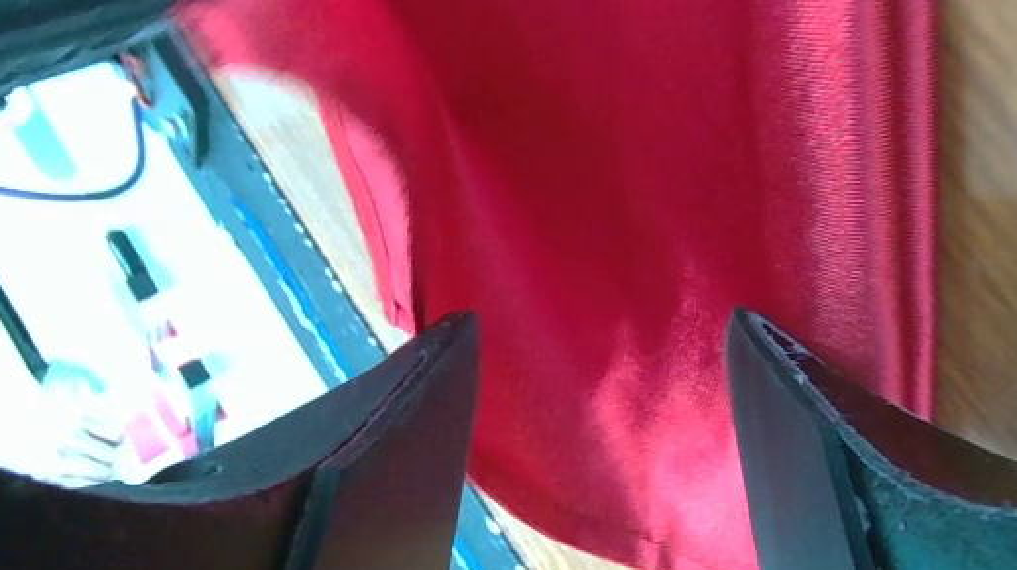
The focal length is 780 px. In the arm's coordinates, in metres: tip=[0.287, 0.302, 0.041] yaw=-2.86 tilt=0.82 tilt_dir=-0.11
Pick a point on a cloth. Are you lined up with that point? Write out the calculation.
Cloth: pixel (602, 2)
Where the gripper would land if it went straight down: (680, 272)
Offset right in the picture ≈ -0.022 m
Offset up in the picture ≈ 0.052 m
Picture right, in the arm's axes = (cos(yaw), sin(yaw)) = (cos(-2.86), sin(-2.86)) = (-0.961, -0.278)
Picture up, in the arm's axes = (-sin(yaw), cos(yaw)) = (0.278, -0.961)
Move = offset right × picture right + offset up × picture up = -0.022 × (-0.961, -0.278) + 0.052 × (0.278, -0.961) = (0.036, -0.044) m
New position = tip + move = (0.287, 0.302) + (0.036, -0.044) = (0.323, 0.258) m
Distance to move = √(0.036² + (-0.044)²) = 0.057 m
Lined up (within 0.02 m)? 0.057 ≥ 0.02, so no
